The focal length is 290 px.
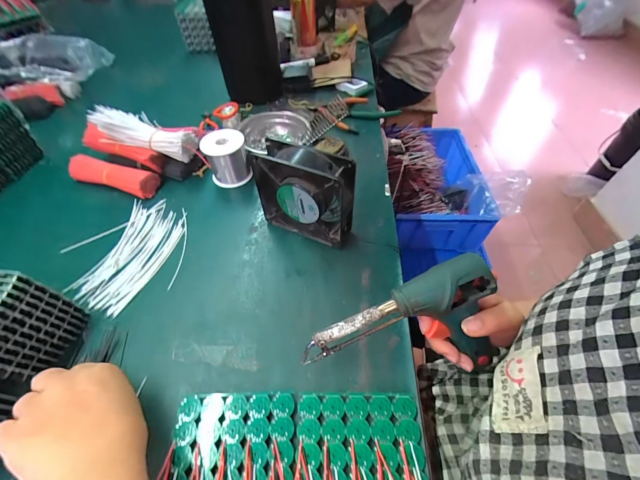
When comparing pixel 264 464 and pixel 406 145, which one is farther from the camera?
pixel 406 145

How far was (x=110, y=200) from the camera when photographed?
1.551ft

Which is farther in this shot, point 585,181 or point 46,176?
point 585,181

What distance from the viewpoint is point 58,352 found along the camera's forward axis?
0.31 metres

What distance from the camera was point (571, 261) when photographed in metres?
1.55

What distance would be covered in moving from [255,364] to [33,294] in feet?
0.73

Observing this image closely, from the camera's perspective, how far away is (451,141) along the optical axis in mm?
1125

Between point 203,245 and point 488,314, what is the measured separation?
1.143 ft

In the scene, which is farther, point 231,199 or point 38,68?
point 38,68

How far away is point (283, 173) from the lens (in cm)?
34.6

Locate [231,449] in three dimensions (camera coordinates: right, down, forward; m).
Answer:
(-0.077, 0.181, 0.252)

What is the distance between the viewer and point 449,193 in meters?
1.04

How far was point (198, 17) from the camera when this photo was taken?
82.2 centimetres

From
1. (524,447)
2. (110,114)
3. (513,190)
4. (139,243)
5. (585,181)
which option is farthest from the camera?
(585,181)

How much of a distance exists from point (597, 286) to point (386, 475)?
21.8cm

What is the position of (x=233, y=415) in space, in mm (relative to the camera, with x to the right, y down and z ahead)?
(-80, 161, 267)

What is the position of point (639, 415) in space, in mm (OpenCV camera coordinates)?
(161, 88, 147)

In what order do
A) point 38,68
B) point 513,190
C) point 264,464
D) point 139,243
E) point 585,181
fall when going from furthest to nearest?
point 585,181 > point 513,190 > point 38,68 > point 139,243 > point 264,464

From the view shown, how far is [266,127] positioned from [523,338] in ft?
1.70

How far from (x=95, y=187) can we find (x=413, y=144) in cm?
99.9

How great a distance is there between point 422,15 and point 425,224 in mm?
630

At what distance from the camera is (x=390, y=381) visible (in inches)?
11.53

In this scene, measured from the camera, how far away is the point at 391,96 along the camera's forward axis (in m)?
1.13
